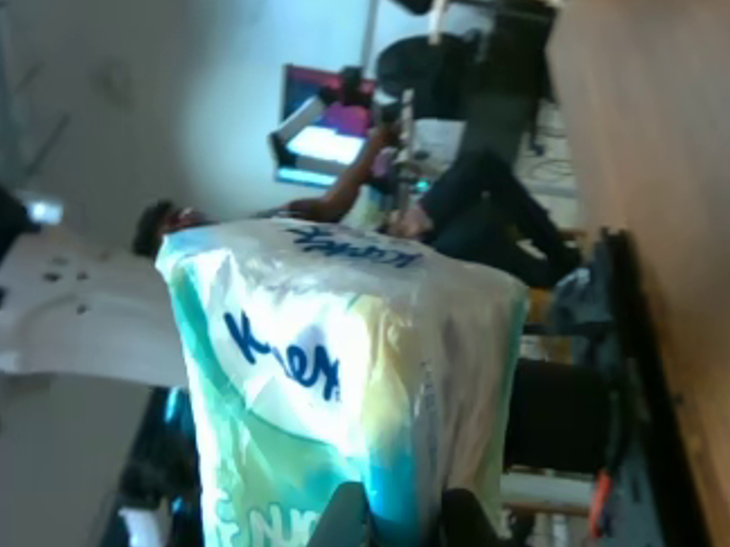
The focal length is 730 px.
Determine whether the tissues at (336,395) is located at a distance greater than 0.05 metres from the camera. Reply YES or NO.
YES

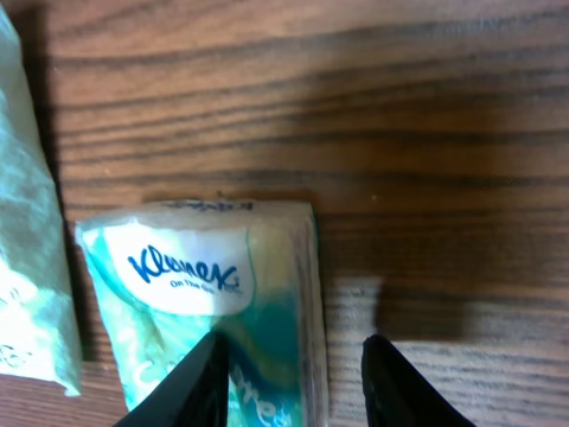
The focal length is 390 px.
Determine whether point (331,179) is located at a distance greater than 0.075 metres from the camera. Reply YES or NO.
YES

